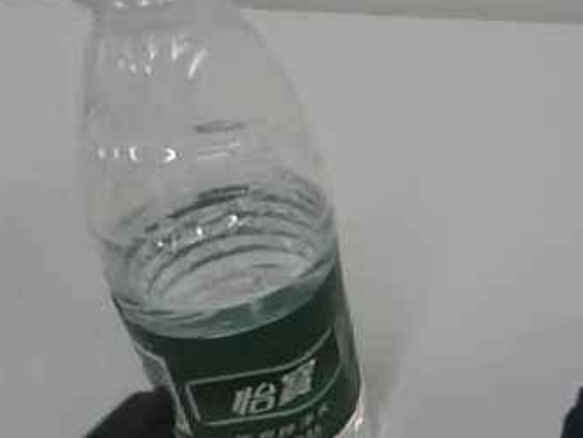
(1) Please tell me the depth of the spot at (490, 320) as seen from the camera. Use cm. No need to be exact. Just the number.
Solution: 30
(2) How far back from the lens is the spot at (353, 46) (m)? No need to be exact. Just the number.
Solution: 0.50
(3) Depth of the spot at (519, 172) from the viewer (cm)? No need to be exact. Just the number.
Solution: 37
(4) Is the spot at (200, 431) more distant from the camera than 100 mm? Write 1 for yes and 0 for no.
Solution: 1
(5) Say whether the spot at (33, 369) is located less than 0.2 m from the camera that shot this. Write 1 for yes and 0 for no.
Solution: 0
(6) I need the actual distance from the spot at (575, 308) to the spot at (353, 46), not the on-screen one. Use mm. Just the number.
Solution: 250
